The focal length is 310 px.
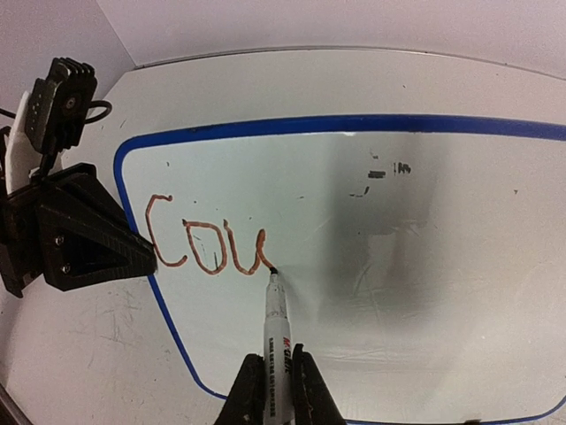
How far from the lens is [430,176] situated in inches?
3.97

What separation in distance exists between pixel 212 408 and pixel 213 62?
0.58 metres

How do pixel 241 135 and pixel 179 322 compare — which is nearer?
pixel 241 135

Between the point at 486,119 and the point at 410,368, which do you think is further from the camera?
the point at 410,368

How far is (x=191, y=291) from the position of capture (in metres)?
0.17

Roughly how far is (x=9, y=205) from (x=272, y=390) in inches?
6.75

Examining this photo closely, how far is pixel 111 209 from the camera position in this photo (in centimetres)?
17.3

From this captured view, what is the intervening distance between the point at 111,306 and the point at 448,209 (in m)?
0.36

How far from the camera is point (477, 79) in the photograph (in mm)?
366

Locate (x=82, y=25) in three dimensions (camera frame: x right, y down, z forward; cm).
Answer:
(-45.7, -44.7, 52.4)

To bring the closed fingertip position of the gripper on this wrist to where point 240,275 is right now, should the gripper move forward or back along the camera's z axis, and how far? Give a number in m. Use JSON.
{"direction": "forward", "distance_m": 0.057}

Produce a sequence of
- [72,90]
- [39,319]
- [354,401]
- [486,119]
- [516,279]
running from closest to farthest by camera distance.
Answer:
[486,119], [516,279], [72,90], [354,401], [39,319]

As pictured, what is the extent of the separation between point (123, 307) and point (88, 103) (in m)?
0.25

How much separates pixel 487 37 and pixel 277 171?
52.0 centimetres

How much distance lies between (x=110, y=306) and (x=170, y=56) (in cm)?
60.8

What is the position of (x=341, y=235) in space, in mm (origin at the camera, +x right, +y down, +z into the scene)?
(27, 8, 123)

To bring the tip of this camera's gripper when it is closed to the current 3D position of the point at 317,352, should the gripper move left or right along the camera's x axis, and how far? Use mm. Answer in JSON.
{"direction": "right", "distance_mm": 21}

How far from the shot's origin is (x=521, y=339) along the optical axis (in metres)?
0.12

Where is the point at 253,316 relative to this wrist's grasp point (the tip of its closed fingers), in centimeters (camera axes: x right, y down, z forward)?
(-1.5, 0.5, 6.8)

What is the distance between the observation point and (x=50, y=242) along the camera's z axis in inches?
5.98

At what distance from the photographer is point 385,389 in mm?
164

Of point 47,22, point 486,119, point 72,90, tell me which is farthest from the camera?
point 47,22

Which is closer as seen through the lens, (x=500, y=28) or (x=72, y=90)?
(x=72, y=90)

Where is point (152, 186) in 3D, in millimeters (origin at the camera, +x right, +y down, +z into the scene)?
(-61, -14, 143)

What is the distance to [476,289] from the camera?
0.382 feet

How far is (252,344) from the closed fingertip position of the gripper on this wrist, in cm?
8.7

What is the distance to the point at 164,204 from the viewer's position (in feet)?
0.48
